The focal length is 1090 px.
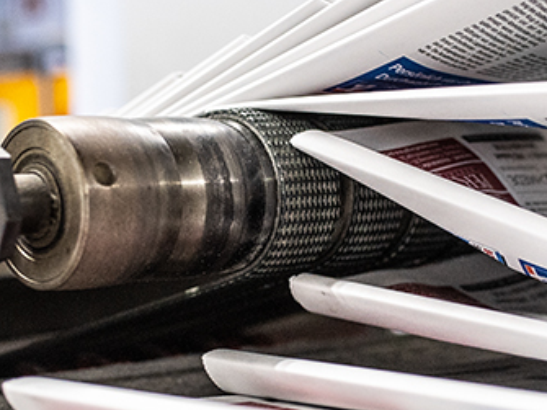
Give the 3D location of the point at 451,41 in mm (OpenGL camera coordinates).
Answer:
(73, 67, -450)

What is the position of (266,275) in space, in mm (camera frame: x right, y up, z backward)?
(-3, -31, -471)

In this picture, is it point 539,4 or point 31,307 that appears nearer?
point 539,4

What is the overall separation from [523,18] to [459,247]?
16cm

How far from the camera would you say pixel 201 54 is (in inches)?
103

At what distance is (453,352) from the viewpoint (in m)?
0.52

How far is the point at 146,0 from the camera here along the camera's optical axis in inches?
98.3

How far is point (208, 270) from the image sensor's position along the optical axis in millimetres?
443

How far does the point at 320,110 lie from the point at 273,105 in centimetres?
3

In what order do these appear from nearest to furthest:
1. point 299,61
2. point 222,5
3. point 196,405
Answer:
point 196,405 < point 299,61 < point 222,5

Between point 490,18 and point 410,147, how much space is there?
0.08 meters

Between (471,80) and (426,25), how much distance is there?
0.30 feet

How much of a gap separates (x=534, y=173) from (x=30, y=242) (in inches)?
10.6

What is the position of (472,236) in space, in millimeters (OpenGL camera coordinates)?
(80, -12, -434)

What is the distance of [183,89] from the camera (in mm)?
558

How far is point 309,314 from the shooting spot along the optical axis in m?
0.57

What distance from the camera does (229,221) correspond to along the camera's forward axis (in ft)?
1.41

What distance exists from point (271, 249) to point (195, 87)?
0.13 m

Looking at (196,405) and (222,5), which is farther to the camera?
(222,5)

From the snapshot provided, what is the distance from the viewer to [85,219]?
0.37 m

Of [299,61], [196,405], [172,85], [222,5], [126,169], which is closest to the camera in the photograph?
[196,405]

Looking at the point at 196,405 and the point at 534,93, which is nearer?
the point at 196,405

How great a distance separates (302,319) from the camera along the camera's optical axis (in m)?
0.56
